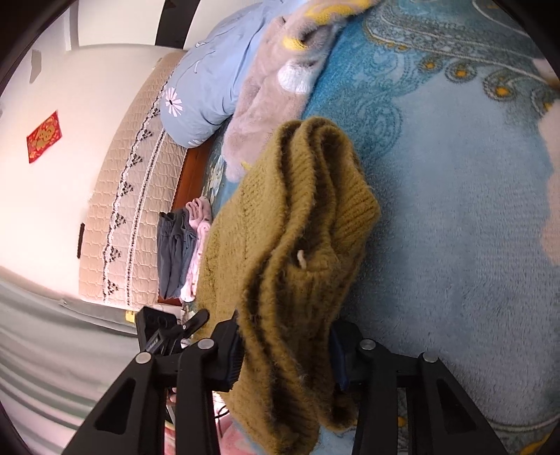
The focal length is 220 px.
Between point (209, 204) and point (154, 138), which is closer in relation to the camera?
point (209, 204)

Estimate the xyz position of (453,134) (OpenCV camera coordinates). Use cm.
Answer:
(8.2, -5.4, 7.0)

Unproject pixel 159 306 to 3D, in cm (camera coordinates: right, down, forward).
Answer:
(-58.3, 27.8, 86.6)

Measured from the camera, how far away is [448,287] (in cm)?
7.0

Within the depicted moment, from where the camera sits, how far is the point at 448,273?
7.1cm

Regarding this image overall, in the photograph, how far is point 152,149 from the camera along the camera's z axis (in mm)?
903

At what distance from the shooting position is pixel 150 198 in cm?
89.7

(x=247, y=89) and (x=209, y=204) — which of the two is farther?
(x=209, y=204)

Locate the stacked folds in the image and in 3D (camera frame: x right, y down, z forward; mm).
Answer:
(286, 308), at (1, 27, 91)

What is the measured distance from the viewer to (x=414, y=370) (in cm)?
6.2

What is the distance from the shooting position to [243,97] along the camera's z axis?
1.228 feet

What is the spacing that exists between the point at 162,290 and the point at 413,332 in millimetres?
728

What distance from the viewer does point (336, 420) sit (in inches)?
3.34

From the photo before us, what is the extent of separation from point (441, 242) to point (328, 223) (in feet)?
0.179

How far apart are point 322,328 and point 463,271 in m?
0.070

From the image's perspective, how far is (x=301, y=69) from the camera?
0.172m

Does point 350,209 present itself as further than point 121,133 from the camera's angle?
No

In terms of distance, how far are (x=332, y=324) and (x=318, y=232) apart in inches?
1.74
